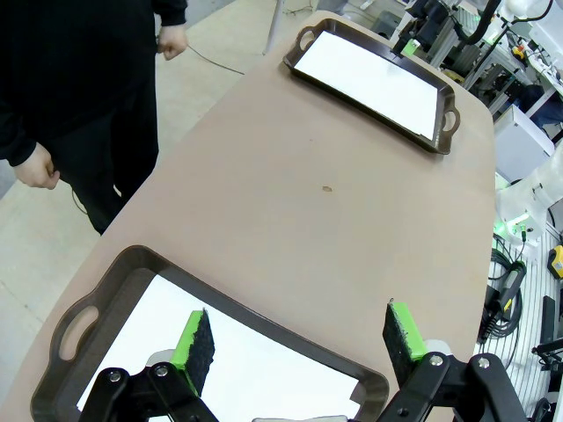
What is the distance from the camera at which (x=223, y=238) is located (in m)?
0.430

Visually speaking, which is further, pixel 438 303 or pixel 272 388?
pixel 438 303

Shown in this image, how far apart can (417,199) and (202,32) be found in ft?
6.772

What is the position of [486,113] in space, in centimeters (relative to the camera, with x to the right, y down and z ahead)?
(60.8, -29.2, 77.2)

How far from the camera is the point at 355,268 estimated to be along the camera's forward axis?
45.6cm

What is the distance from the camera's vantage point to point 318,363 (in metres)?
0.379

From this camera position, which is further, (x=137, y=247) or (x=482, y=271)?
(x=482, y=271)

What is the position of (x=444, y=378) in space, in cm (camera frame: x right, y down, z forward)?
(5.3, 5.4, 8.4)

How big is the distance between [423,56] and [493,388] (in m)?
2.960

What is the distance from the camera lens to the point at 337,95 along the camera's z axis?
0.601 metres

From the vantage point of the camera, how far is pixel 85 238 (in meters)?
1.199

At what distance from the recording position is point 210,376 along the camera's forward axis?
13.53 inches

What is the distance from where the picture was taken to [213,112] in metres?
0.523

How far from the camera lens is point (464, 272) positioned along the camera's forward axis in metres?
0.502

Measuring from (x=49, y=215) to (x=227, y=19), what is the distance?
6.106 ft

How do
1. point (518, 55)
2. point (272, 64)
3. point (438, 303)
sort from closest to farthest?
point (438, 303) → point (272, 64) → point (518, 55)

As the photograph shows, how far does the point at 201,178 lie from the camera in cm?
46.1

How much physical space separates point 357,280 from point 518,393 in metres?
0.641

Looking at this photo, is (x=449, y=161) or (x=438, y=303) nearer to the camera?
(x=438, y=303)

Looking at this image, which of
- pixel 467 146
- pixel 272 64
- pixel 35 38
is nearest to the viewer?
pixel 35 38

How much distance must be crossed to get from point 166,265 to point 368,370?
28.8cm

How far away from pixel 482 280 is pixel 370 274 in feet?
0.823

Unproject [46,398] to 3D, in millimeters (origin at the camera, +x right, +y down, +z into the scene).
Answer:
(-294, 233, 267)
